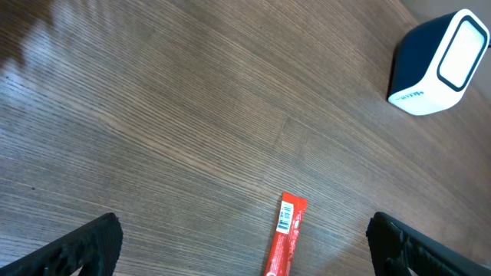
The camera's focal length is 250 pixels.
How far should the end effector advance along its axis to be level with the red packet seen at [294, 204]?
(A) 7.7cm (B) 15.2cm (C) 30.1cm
(B) 15.2cm
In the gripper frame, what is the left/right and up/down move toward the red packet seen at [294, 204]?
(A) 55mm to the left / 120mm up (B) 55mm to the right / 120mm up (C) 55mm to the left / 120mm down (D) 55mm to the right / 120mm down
(D) 55mm to the right / 120mm down
